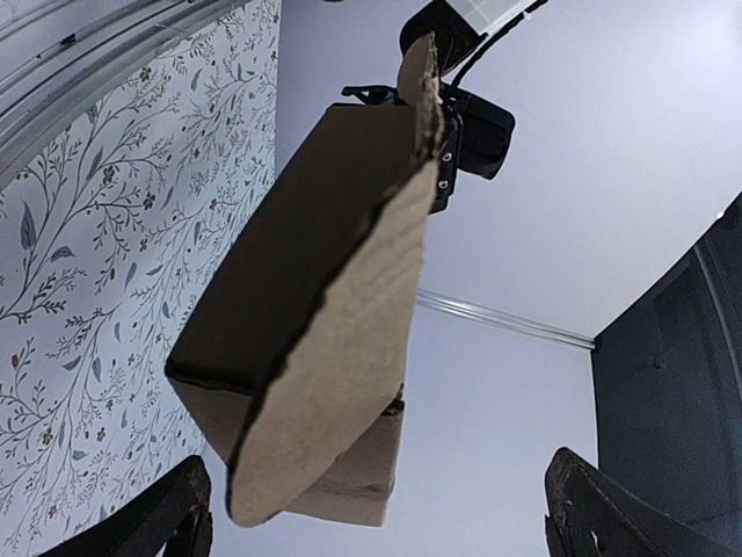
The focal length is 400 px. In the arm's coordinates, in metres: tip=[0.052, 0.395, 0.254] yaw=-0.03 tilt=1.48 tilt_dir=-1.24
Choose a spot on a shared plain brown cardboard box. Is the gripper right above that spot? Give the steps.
Shared plain brown cardboard box: at (286, 362)
Spot straight below the gripper: (361, 476)
Error right in the picture: about 0.043 m (measured in the arm's xy plane; from this camera angle, the point appears left of the landing spot)
Error up in the picture: about 0.051 m
Picture right, in the arm's axes = (cos(yaw), sin(yaw)) = (cos(-0.03), sin(-0.03)) = (1.000, -0.030)
Picture up, in the arm's axes = (-sin(yaw), cos(yaw)) = (0.030, 1.000)
Move = error right * picture right + error up * picture up = 0.043 * (1.000, -0.030) + 0.051 * (0.030, 1.000) = (0.045, 0.050) m
Target = tip + move = (0.052, 0.395) + (0.045, 0.050) = (0.097, 0.445) m
Distance to move = sqrt(0.045^2 + 0.050^2) = 0.067 m
Lined up (within 0.02 m)? 0.067 >= 0.02, so no
